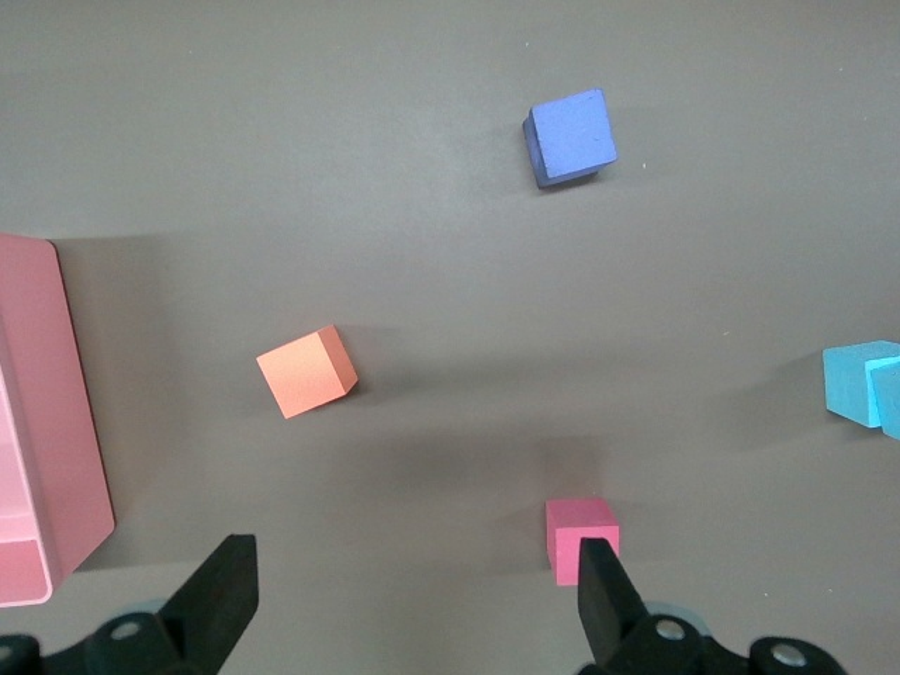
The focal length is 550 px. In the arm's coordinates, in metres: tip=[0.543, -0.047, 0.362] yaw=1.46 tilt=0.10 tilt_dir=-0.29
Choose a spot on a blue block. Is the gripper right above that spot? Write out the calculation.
Blue block: at (567, 130)
Where the gripper would land: (450, 336)
Offset right in the image ≈ 0.100 m
Offset up in the image ≈ 0.177 m
Image right, in the arm's axes = (cos(yaw), sin(yaw)) = (cos(1.46), sin(1.46)) = (0.111, 0.994)
Image up, in the arm's axes = (-sin(yaw), cos(yaw)) = (-0.994, 0.111)
Move = offset right × image right + offset up × image up = 0.100 × (0.111, 0.994) + 0.177 × (-0.994, 0.111) = (-0.165, 0.119) m
New position = tip + move = (0.543, -0.047) + (-0.165, 0.119) = (0.378, 0.072) m
Distance to move = √((-0.165)² + 0.119²) = 0.203 m
Lined up (within 0.02 m)? 0.203 ≥ 0.02, so no
